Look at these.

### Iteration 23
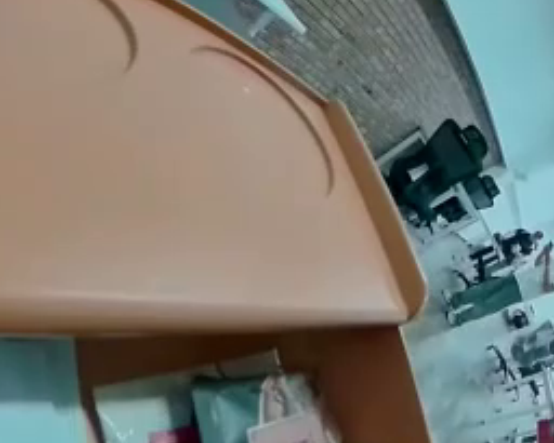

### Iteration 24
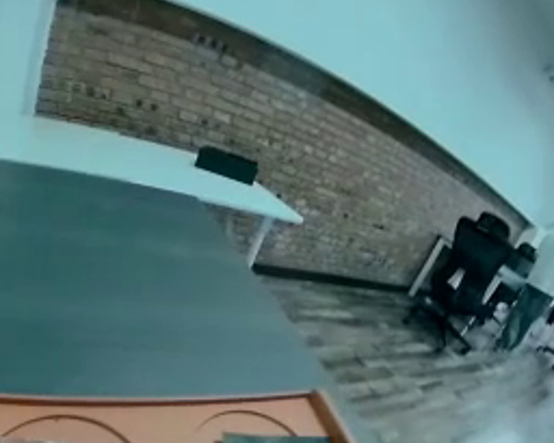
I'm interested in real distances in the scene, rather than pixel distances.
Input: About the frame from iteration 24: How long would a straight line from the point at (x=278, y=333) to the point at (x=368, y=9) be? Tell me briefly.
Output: Best guess: 197.2 cm.
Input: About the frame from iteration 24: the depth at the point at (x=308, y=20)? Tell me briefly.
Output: 164.7 cm, roughly.
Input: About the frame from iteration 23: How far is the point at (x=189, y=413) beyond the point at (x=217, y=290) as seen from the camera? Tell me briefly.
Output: 3.2 cm.
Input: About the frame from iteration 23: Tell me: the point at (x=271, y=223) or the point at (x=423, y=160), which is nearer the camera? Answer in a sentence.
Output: The point at (x=271, y=223) is closer to the camera.
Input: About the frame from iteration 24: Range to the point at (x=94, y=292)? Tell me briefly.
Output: Roughly 34.3 cm.
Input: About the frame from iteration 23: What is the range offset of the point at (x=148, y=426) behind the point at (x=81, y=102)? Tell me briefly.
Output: About 2.1 cm further away.
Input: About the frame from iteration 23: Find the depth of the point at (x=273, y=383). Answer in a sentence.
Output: Its depth is about 12.6 cm.
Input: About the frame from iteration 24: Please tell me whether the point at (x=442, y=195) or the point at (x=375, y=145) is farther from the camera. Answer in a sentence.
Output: The point at (x=442, y=195) is more distant.
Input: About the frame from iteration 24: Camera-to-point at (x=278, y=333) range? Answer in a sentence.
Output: The point at (x=278, y=333) sits about 41.6 cm away.
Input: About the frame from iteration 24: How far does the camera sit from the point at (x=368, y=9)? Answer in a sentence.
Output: The point at (x=368, y=9) sits about 174.9 cm away.
